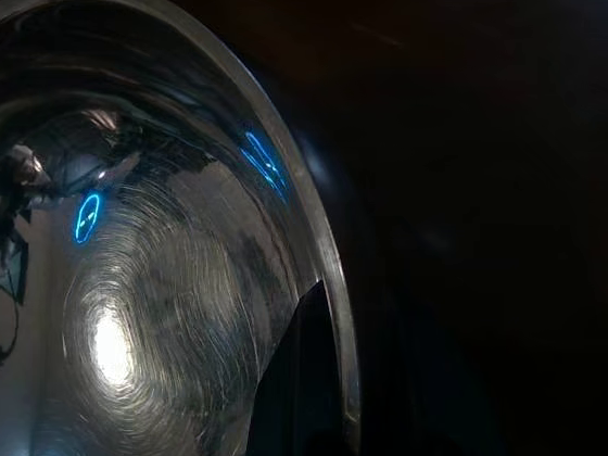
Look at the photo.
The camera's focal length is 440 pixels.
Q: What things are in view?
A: A shiny round bowl, a dark pointed shape at its rim, and a dark background.
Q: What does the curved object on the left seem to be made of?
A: Shiny metal, perhaps stainless steel.
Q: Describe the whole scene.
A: A shiny, scratched bowl fills the left side of the view, with a bright spot of light and glowing blue rings reflected in it. A dark, pointed shape overlaps the bowl near its rim at the bottom. The right side is almost completely dark, so little can be made out there.
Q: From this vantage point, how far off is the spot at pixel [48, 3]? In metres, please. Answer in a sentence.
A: Along the camera's viewing axis, the spot at pixel [48, 3] is 0.093 m out.
